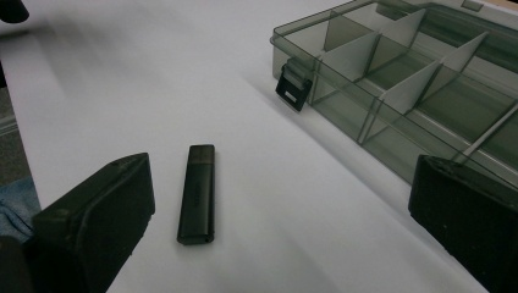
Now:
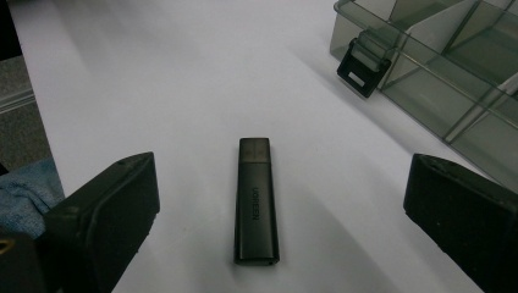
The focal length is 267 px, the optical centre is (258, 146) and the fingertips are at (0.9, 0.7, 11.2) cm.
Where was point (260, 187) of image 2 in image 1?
[202, 182]
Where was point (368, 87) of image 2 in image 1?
[298, 102]
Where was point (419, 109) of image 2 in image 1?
[339, 119]
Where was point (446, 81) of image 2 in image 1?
[349, 95]
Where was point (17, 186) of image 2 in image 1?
out of view
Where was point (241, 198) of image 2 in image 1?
[186, 192]
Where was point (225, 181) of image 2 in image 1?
[176, 180]
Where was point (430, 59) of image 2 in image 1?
[336, 79]
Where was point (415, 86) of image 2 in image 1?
[338, 101]
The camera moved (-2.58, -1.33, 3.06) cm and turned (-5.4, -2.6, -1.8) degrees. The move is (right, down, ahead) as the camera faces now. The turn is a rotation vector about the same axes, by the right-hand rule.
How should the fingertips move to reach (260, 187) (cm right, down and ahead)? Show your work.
Match in image 1: (202, 182)
Lens distortion: small
With the camera's turn undone = (202, 182) rotated by (5.4, 2.6, 1.8) degrees = (214, 155)
Parallax in x = 214 - 260 = -46 px
Pixels from centre = 214 - 258 = -44 px
Depth = (focal length * move right - pixels from centre * move ahead) / parallax = (267 * (-2.58) - (-44) * 3.06) / (-46) = (-688.86 - (-134.64)) / (-46) = -554.22 / (-46) = 12.0 cm
Right of the camera = (x - centre x) * depth / focal length = (260 - 258) * 12.0 / 267 = 0.1 cm
Down from the camera = (y - centre y) * depth / focal length = (187 - 146) * 12.0 / 267 = 1.8 cm
From the fingertips = (right, down, depth) - fingertips = (0.1, 1.8, 12.0) - (0.9, 0.7, 11.2) = (-0.8, 1.1, 0.8) cm
Between the fingers? maybe
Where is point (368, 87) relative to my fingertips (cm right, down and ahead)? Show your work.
Match in image 1: (298, 102)
Lens distortion: small
With the camera's turn undone = (298, 102) rotated by (5.4, 2.6, 1.8) degrees = (313, 77)
Parallax in x = 313 - 368 = -55 px
Pixels from centre = 313 - 258 = 55 px
Depth = (focal length * move right - pixels from centre * move ahead) / parallax = (267 * (-2.58) - 55 * 3.06) / (-55) = (-688.86 - 168.3) / (-55) = -857.16 / (-55) = 15.6 cm
Right of the camera = (x - centre x) * depth / focal length = (368 - 258) * 15.6 / 267 = 6.4 cm
Down from the camera = (y - centre y) * depth / focal length = (87 - 146) * 15.6 / 267 = -3.4 cm
From the fingertips = (right, down, depth) - fingertips = (6.4, -3.4, 15.6) - (0.9, 0.7, 11.2) = (5.5, -4.1, 4.4) cm
Between the fingers? no
